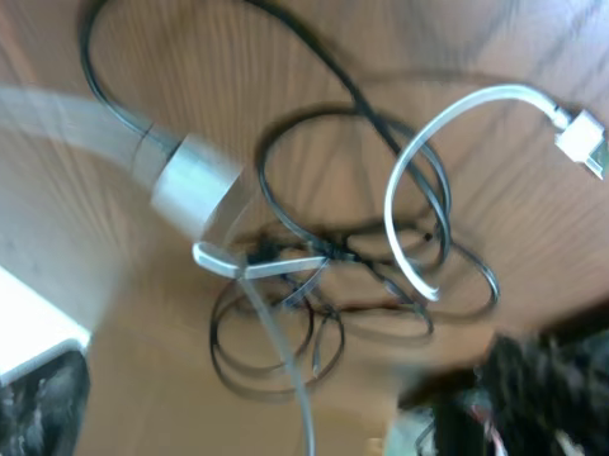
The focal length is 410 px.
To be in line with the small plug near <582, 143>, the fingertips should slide 12.9 centimetres to the right.
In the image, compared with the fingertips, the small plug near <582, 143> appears higher.
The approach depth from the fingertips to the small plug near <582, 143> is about 10.1 centimetres.
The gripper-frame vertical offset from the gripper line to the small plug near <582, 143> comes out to 3.1 centimetres up.
